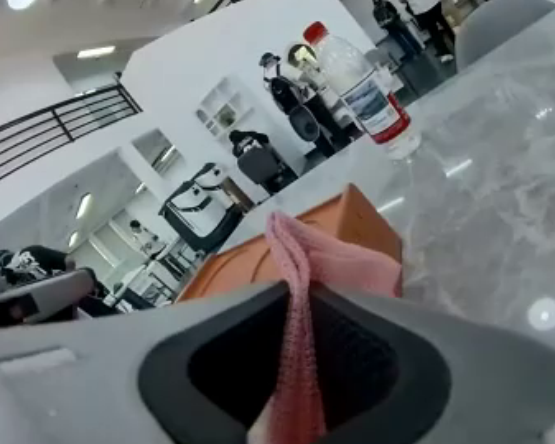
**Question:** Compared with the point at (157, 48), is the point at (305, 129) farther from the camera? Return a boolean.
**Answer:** false

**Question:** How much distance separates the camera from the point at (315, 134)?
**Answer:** approximately 264 cm

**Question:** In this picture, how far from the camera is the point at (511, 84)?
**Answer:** approximately 21 cm

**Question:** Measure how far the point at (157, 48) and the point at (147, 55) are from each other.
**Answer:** approximately 27 cm

